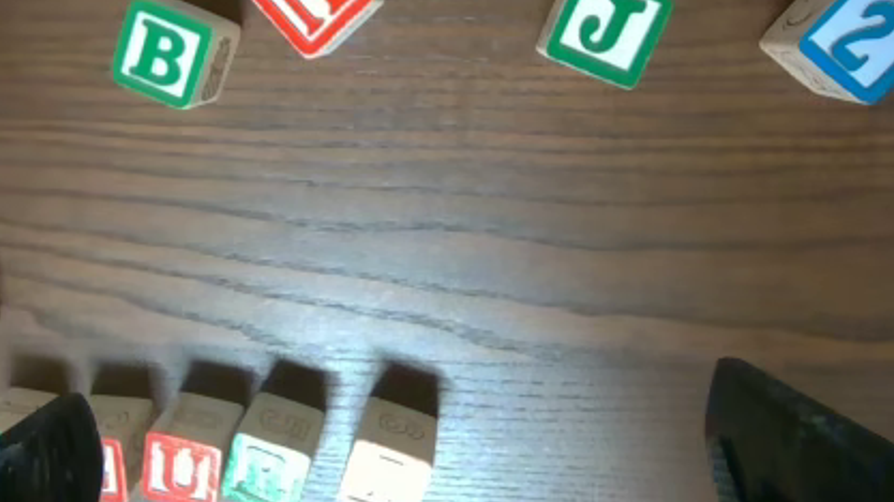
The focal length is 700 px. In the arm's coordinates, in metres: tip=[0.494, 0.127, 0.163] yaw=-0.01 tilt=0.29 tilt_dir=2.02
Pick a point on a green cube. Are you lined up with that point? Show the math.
Green cube: at (609, 13)
Going straight down, the gripper lands at: (442, 196)
Error right in the image: about 0.050 m
Error up in the image: about 0.065 m
Image right, in the arm's axes = (cos(yaw), sin(yaw)) = (cos(-0.01), sin(-0.01)) = (1.000, -0.010)
Image up, in the arm's axes = (-sin(yaw), cos(yaw)) = (0.010, 1.000)
Move = error right * image right + error up * image up = 0.050 * (1.000, -0.010) + 0.065 * (0.010, 1.000) = (0.051, 0.065) m
Goal = tip + move = (0.494, 0.127) + (0.051, 0.065) = (0.545, 0.192) m
Distance to move = sqrt(0.051^2 + 0.065^2) = 0.083 m
Lined up (within 0.02 m)? 0.083 >= 0.02, so no
